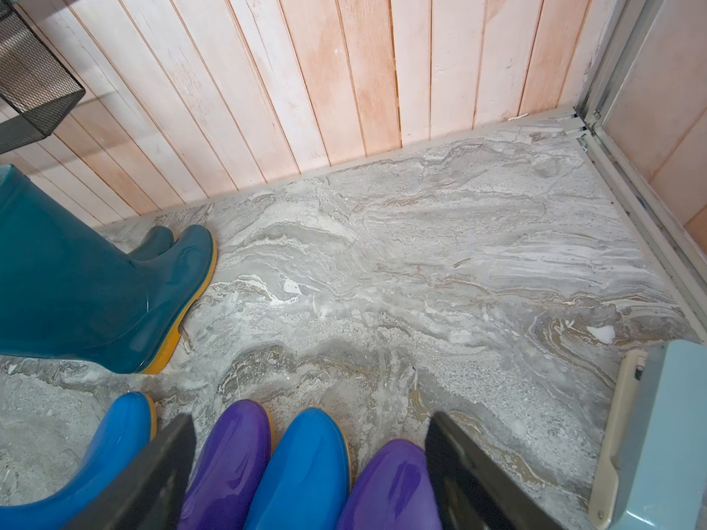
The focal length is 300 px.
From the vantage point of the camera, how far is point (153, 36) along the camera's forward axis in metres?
0.391

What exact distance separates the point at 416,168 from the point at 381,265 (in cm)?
17.4

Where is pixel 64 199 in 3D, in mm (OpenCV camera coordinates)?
(-674, -143, 602)

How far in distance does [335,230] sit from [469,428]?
29.8cm

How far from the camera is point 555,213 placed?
0.412 m

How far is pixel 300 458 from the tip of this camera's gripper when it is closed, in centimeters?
23.4

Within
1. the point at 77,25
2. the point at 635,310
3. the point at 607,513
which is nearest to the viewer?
the point at 607,513

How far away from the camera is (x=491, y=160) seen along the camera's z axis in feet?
1.555

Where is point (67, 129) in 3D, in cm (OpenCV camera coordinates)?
(-53.1, -23.6, 47.9)

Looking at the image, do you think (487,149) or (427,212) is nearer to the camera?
(427,212)

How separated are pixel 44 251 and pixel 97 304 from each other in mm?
87

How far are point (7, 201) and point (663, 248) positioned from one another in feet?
2.259

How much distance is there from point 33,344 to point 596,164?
0.716 m

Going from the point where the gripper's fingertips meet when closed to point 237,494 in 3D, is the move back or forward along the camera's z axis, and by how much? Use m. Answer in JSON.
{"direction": "forward", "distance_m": 0.189}

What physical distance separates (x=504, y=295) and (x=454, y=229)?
0.104m

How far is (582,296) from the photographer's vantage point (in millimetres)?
359

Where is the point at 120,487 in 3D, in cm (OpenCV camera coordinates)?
(-5.1, 4.6, 5.9)

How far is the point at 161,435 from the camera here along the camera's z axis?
76mm

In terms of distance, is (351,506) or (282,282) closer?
(351,506)

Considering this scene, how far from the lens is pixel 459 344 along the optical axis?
35.9 centimetres

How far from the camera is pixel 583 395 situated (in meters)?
0.316

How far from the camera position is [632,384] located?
11.94 inches

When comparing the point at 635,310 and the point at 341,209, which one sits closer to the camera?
the point at 635,310

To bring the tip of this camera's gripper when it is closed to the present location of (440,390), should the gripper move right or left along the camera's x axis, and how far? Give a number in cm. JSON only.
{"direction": "right", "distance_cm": 10.5}

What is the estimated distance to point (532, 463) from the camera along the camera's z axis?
0.298 meters

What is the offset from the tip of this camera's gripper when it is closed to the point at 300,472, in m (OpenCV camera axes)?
(-0.039, 0.135, 0.185)

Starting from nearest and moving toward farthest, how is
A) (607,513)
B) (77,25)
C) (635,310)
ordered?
1. (607,513)
2. (635,310)
3. (77,25)
